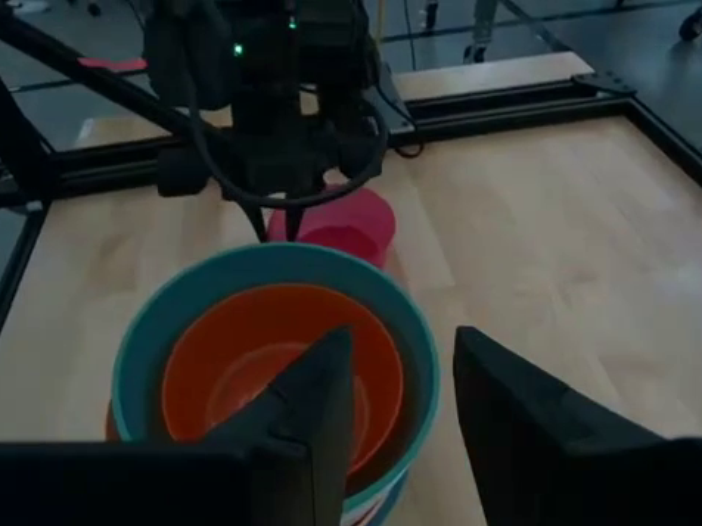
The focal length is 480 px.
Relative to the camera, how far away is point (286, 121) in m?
0.36

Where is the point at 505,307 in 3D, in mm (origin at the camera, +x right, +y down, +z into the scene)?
(137, 39, 426)

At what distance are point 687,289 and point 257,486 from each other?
0.50 meters

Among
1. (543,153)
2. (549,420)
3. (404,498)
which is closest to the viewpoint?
(549,420)

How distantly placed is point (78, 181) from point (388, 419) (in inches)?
19.97

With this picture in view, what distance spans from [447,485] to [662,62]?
2.85m

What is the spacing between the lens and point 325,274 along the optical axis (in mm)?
281

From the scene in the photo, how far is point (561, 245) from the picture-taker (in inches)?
18.62

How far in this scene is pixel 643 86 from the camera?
7.507ft

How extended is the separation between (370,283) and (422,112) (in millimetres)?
429

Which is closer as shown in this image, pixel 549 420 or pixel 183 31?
pixel 549 420

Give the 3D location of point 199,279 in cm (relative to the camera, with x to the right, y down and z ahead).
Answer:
(-8.5, 0.9, 26.8)

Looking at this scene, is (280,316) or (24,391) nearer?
(280,316)

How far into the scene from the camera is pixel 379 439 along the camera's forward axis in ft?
0.76

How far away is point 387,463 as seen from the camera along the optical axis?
21.7cm

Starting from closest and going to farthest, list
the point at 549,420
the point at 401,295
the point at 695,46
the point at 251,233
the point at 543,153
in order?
1. the point at 549,420
2. the point at 401,295
3. the point at 251,233
4. the point at 543,153
5. the point at 695,46

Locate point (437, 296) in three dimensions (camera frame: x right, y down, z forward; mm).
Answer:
(79, 31, 438)

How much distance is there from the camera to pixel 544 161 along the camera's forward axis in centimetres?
56.8

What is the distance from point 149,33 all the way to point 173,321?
17.9 centimetres

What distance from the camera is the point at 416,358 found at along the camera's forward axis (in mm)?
246

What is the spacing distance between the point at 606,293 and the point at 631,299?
21 millimetres

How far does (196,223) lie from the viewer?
52.6 cm

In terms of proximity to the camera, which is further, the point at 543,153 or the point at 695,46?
the point at 695,46
